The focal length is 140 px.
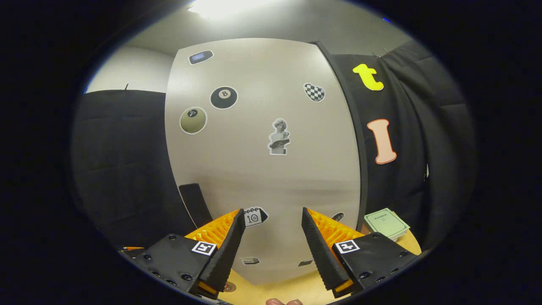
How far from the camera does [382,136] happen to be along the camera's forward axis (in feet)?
2.18

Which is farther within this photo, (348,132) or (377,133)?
(377,133)

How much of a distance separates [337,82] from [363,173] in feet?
0.85

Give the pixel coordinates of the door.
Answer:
(263, 161)

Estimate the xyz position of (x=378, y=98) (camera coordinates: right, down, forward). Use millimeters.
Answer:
(725, -439, 633)

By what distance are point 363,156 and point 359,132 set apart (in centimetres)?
6.6

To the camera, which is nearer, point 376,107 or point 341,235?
point 341,235

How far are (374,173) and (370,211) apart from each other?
1.083 feet

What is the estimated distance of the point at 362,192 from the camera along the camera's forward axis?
10.75 inches

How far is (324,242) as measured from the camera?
0.245 feet

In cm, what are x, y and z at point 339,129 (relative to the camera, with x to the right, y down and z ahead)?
(14.7, -6.5, 26.4)

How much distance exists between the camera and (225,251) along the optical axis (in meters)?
0.07

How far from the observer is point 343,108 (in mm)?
263

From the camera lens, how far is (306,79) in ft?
0.84

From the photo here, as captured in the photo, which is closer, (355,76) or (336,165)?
(336,165)

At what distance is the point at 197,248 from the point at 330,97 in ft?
1.14

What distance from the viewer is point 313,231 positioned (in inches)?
3.86

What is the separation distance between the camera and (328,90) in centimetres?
26.0
